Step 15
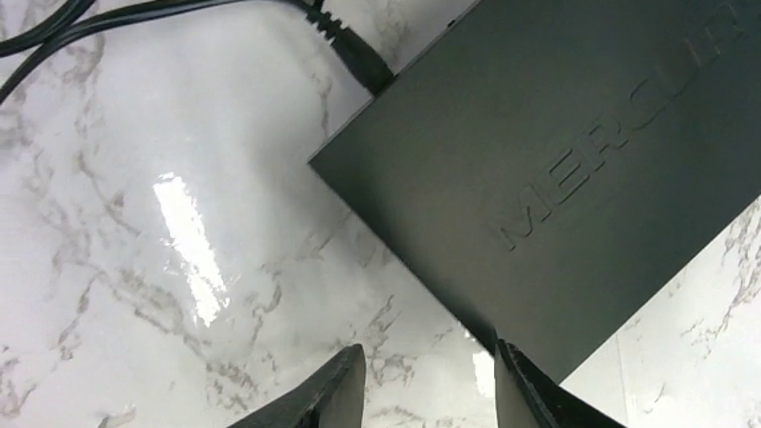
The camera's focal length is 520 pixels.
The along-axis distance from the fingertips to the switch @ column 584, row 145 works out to four centimetres.
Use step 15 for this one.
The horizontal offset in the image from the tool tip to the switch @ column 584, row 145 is four centimetres right.
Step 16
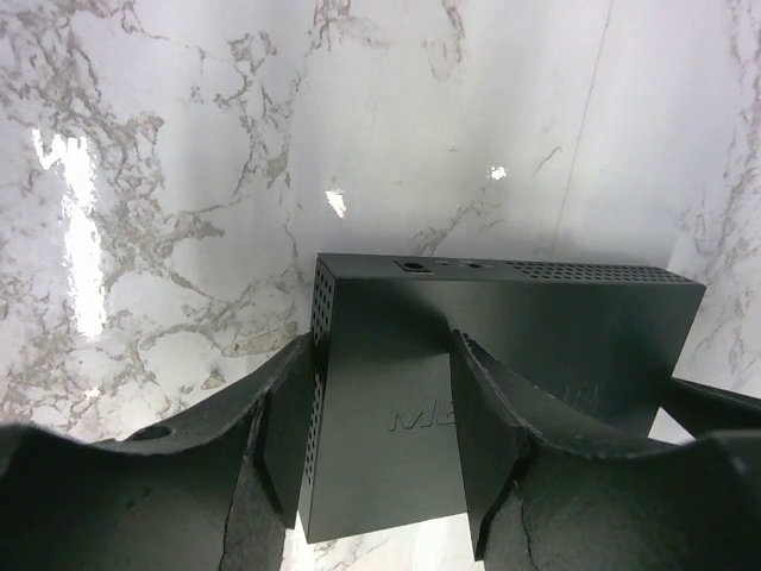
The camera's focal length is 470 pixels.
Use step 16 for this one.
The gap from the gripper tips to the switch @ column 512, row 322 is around five centimetres.
